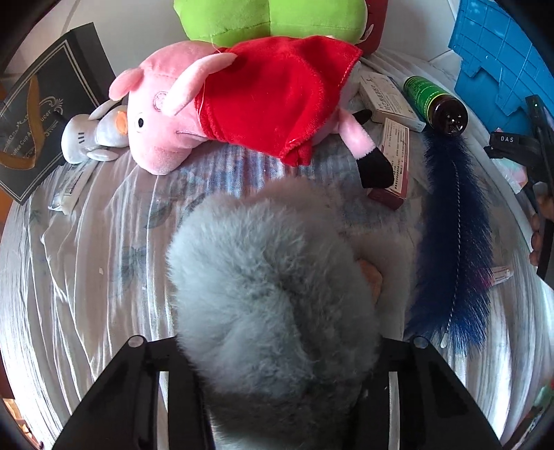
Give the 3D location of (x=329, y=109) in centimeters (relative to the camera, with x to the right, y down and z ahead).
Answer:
(2.9, -6.8, 9.9)

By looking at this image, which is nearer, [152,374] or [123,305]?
[152,374]

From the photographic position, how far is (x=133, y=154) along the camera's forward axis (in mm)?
142

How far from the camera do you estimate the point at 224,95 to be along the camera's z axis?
10.4cm

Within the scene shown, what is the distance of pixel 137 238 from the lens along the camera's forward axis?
14.0 cm

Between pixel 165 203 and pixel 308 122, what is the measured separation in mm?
122

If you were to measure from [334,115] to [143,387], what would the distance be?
0.165 m

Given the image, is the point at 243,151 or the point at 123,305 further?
the point at 243,151

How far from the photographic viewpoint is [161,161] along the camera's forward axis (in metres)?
0.146

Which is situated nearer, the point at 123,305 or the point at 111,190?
the point at 123,305

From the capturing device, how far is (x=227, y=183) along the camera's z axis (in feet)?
0.520

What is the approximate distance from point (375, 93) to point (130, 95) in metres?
0.250

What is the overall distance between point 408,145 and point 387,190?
0.068 m

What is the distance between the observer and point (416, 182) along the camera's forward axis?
15.6cm

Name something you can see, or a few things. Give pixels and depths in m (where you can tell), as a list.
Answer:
- red dress [241,103]: 0.107 m
- green-labelled brown bottle [437,99]
- black gift bag [40,120]
- fluffy grey plush toy [274,295]
- dark blue fluffy brush [454,238]: 0.122 m
- striped cloth [86,276]

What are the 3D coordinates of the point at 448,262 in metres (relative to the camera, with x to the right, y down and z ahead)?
(0.128, 0.021, 0.119)

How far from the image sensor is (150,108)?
11.2 centimetres

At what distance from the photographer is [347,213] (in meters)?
0.148
